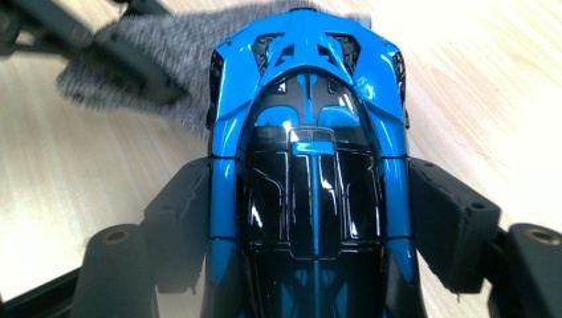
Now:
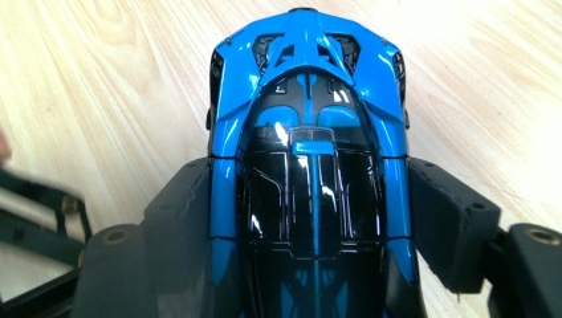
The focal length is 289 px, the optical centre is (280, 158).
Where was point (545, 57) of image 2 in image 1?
[543, 41]
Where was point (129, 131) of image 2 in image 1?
hidden
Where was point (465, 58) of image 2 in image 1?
[469, 37]
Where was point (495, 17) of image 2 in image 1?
[499, 0]
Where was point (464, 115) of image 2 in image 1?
[464, 89]
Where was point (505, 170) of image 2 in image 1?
[499, 141]
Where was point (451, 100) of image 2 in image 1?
[453, 74]
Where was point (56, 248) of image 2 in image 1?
moved
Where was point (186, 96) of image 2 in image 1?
hidden
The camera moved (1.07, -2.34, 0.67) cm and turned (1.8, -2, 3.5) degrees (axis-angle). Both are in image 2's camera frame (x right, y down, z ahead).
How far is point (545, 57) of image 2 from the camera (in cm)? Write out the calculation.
Match in image 1: (543, 41)
Lens distortion: small
Corrected for the turn = (543, 41) rotated by (-1.8, 2, -3.5) degrees = (551, 31)
Disparity in y = 31 - 57 = -26 px
Pixels from centre = 31 - 158 = -127 px
Depth = (focal length * move down - pixels from centre * move ahead) / disparity = (289 * (-2.34) - (-127) * 0.67) / (-26) = (-676.26 - (-85.09)) / (-26) = -591.17 / (-26) = 22.7 cm
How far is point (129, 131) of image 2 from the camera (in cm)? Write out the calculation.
Match in image 1: hidden, so can't triangulate
Depth ≈ 21.0 cm
